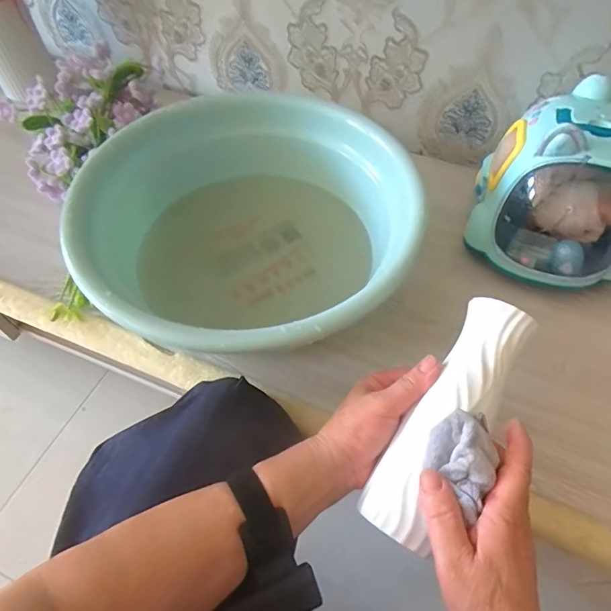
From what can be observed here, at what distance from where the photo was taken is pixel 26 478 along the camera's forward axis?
0.767 m

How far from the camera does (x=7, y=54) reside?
2.593 feet

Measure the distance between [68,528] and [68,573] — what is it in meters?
0.100

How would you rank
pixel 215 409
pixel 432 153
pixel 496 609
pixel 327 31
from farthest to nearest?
pixel 432 153
pixel 327 31
pixel 215 409
pixel 496 609

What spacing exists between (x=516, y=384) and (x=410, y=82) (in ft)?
1.511

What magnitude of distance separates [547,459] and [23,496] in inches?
32.08

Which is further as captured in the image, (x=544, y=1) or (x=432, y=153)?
(x=432, y=153)

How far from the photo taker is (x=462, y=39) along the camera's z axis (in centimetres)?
58.4

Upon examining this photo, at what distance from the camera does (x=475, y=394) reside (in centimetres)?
34.2

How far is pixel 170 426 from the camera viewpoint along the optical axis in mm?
382

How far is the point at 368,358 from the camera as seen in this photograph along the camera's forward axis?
50.5 centimetres

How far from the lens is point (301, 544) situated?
2.138 ft

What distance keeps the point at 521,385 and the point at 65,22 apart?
0.988m

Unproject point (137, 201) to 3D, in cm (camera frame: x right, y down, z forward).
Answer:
(-19.6, -12.1, 51.7)

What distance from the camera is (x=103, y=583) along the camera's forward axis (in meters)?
0.267

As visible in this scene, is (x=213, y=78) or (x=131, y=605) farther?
(x=213, y=78)

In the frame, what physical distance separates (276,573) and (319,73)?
686 mm

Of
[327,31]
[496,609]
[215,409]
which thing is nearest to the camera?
[496,609]

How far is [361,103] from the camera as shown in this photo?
0.715 metres

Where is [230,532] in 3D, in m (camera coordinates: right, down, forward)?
(-0.052, 0.158, 0.309)

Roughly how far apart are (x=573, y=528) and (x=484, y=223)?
0.340 metres

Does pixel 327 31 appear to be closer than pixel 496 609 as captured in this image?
No

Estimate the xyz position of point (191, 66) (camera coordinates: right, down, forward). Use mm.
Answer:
(-202, -425, 788)
